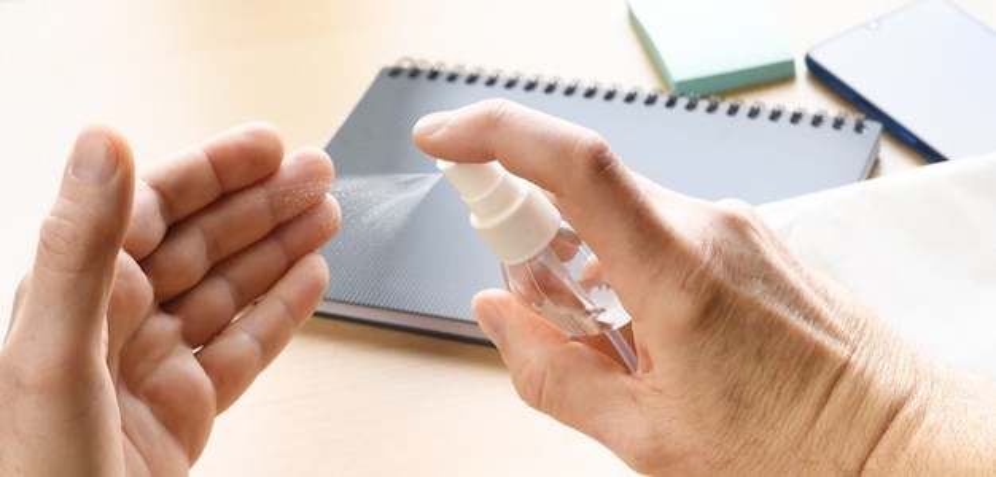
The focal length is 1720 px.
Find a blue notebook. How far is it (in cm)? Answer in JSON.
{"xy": [648, 131], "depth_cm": 65.8}
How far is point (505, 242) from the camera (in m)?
0.487
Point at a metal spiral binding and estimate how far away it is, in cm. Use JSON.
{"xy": [622, 96], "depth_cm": 68.0}
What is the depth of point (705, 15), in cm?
71.4
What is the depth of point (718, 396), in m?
0.488
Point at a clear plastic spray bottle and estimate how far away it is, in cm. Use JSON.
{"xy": [540, 253], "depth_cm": 49.4}
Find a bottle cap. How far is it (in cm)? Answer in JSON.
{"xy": [505, 209], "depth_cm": 48.3}
